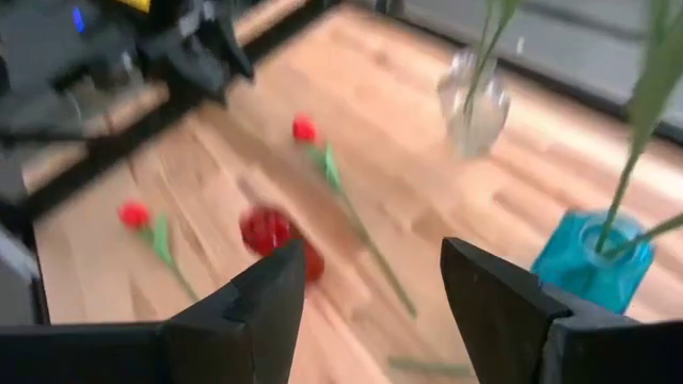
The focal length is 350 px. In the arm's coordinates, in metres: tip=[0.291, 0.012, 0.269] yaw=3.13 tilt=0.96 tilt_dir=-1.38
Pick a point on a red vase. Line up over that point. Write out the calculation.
Red vase: pixel (271, 235)
Spot straight below the gripper: (439, 360)
Error right in the picture: about -0.135 m
Error up in the picture: about 0.098 m
Picture right, in the arm's axes = (cos(yaw), sin(yaw)) = (cos(3.13), sin(3.13)) = (-1.000, 0.012)
Picture up, in the arm's axes = (-sin(yaw), cos(yaw)) = (-0.012, -1.000)
Move = error right * picture right + error up * picture up = -0.135 * (-1.000, 0.012) + 0.098 * (-0.012, -1.000) = (0.134, -0.100) m
Goal = tip + move = (0.291, 0.012) + (0.134, -0.100) = (0.425, -0.088) m
Distance to move = sqrt(0.134^2 + (-0.100)^2) = 0.167 m
Lined up to begin with (within 0.02 m)? 0.167 >= 0.02, so no
